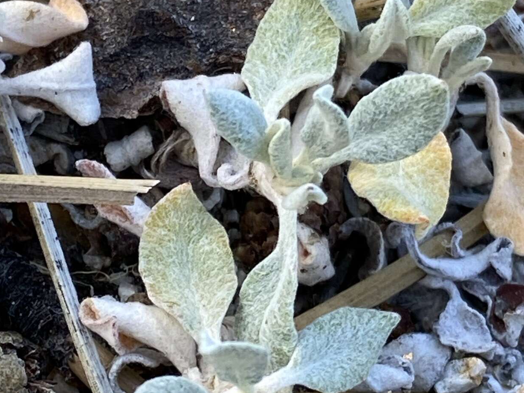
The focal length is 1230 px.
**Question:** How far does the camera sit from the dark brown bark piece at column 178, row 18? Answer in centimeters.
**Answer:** 13.2

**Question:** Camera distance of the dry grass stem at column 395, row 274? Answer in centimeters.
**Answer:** 13.5

